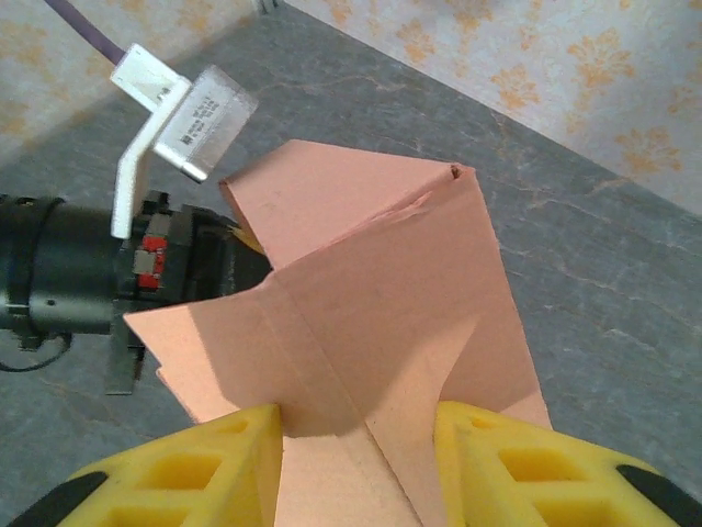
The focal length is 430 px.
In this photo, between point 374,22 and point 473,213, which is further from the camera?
point 374,22

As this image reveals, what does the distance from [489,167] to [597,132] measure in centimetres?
10.5

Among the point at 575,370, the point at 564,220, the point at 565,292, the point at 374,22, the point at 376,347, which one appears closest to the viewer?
the point at 376,347

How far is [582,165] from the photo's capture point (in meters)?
0.44

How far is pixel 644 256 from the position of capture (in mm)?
376

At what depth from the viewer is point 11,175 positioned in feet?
1.71

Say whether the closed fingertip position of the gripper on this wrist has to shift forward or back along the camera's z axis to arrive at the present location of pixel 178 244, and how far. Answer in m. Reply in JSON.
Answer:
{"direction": "forward", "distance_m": 0.080}

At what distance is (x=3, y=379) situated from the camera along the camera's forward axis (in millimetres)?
379

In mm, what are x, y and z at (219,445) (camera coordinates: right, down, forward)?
(-23, 31, 72)

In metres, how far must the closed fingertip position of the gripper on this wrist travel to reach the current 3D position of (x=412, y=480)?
0.02

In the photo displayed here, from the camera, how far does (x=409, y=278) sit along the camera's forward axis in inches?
3.31

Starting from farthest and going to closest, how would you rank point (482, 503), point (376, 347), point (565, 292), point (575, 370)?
point (565, 292) → point (575, 370) → point (376, 347) → point (482, 503)

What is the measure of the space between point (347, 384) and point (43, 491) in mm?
373

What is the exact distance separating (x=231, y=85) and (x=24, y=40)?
50.8 cm

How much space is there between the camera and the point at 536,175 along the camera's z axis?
0.44 metres

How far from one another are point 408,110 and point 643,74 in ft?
0.77

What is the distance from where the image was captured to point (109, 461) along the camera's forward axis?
67mm

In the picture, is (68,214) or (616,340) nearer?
(68,214)

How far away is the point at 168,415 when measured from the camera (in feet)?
1.14

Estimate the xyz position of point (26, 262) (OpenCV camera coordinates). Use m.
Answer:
(-0.130, 0.001, 0.168)

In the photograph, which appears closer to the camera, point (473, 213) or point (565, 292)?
point (473, 213)

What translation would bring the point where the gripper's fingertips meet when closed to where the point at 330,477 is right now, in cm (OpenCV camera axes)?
(-0.6, 1.4, 0.3)

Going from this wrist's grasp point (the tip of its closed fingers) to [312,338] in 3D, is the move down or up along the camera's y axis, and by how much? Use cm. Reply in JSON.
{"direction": "up", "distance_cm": 2.1}

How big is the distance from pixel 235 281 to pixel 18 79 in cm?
53.8

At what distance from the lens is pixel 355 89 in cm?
53.6

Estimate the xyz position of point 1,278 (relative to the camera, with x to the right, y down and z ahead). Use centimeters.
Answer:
(-13.8, 0.7, 16.6)

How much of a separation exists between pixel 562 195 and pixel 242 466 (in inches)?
16.81
